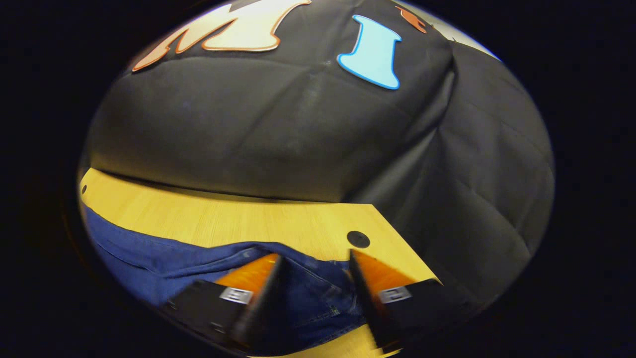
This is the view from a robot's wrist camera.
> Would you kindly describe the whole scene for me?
A gripper with two orange and black fingers reaches over a light wooden surface where a piece of dark blue fabric is lying. Behind it hangs a wrinkled black cloth with colourful letters on it. The view is rounded, with dark edges all around.
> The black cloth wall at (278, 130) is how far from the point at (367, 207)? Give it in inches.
The vector from the point at (367, 207) to the black cloth wall at (278, 130) has a length of 15.6in.
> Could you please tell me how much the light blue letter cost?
I'm sorry, but the photo doesn't show what the letter cost.
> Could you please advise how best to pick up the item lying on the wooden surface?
Gently pinch a raised fold, then lift slowly.
